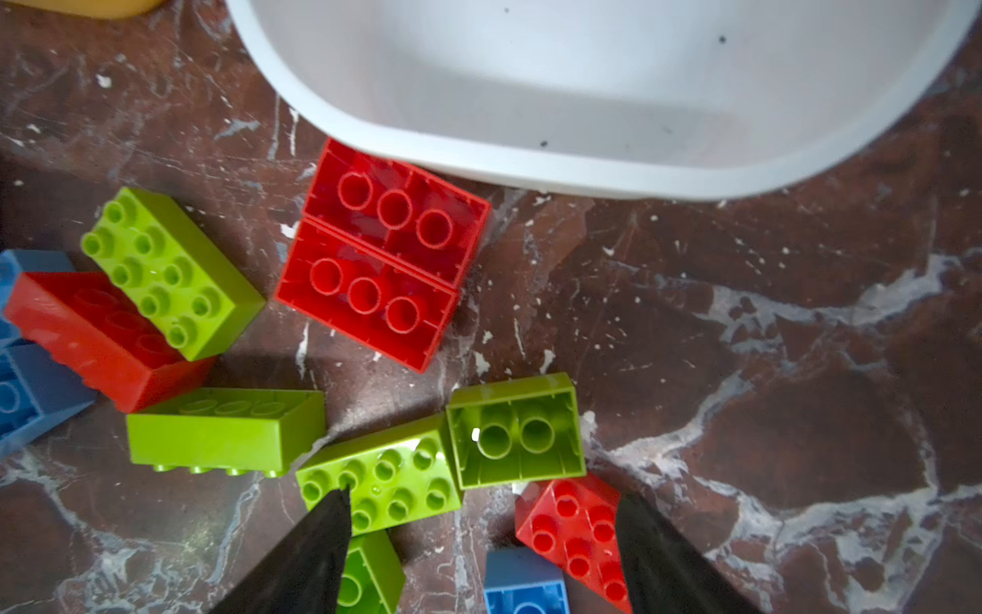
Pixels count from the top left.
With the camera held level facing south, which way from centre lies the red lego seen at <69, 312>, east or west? East.
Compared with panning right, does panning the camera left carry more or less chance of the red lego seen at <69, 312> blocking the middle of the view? More.
